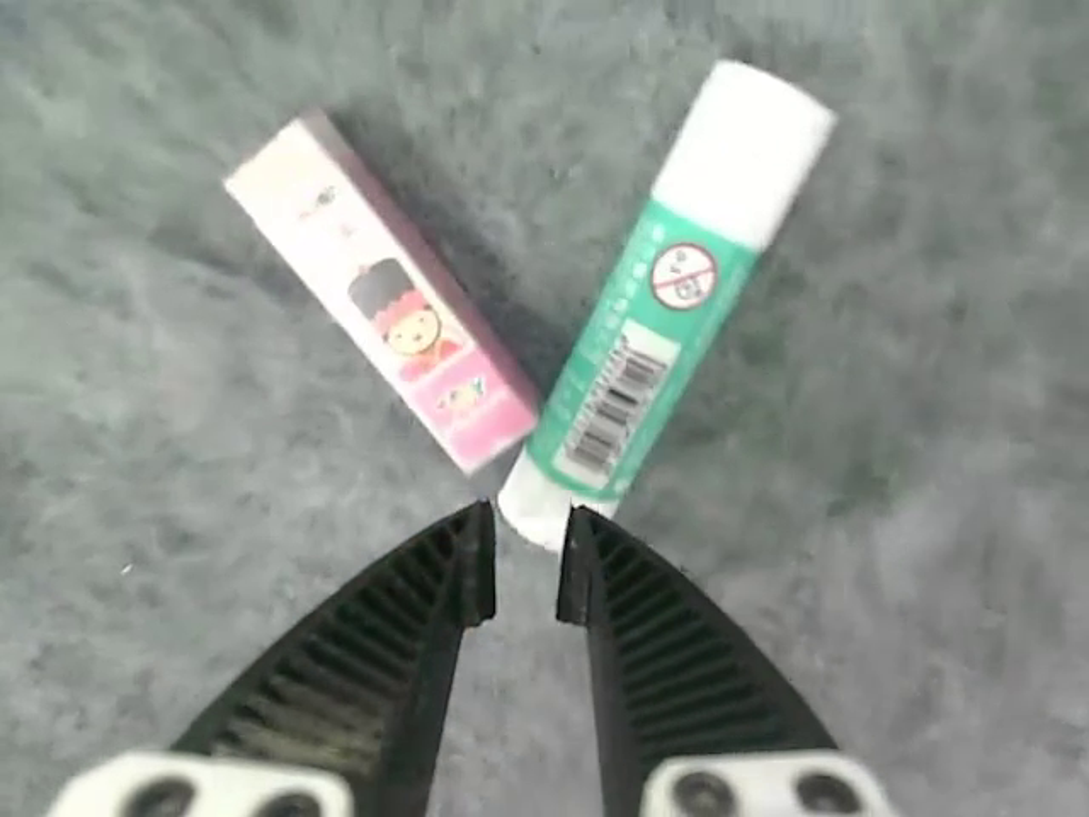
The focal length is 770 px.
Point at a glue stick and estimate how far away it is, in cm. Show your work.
Location: (654, 324)
Opposite edges: (531, 540), (781, 81)
Apparent span = √((781 − 531)² + (540 − 81)²) = 523 px
Actual span ≈ 8.2 cm
Depth = focal length × actual span ÷ apparent span = 770 × 8.2 ÷ 523 = 12.1 cm
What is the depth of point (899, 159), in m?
0.127
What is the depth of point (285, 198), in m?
0.114
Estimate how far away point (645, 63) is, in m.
0.122
